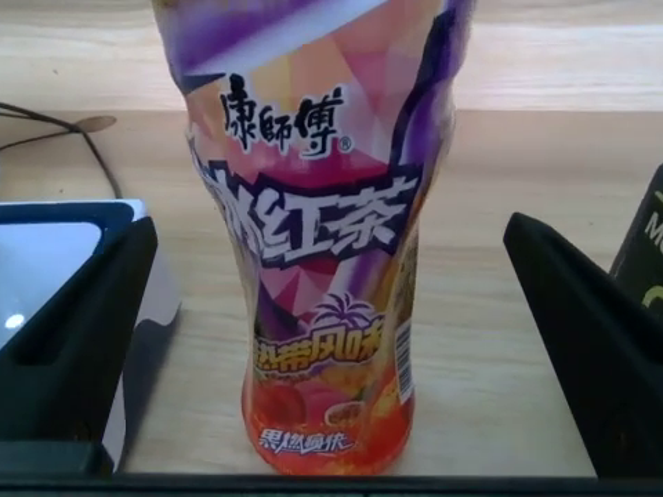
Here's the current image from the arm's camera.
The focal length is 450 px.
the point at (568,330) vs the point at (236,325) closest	the point at (568,330)
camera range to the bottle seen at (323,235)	9.0 cm
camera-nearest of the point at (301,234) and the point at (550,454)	the point at (301,234)
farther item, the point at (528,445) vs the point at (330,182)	the point at (528,445)
